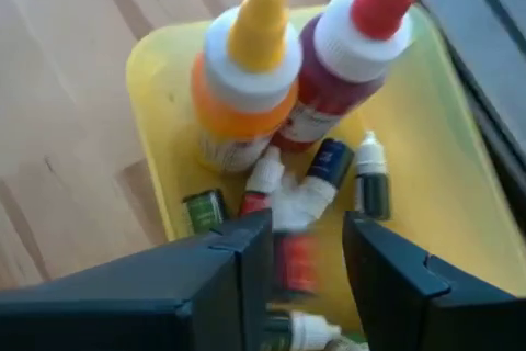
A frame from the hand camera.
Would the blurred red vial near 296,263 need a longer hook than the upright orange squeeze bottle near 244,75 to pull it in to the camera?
Yes
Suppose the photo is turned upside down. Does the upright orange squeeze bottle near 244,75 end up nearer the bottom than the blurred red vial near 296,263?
Yes
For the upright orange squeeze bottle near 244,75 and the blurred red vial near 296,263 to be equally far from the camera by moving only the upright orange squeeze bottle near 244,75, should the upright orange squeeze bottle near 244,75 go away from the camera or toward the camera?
Away from the camera
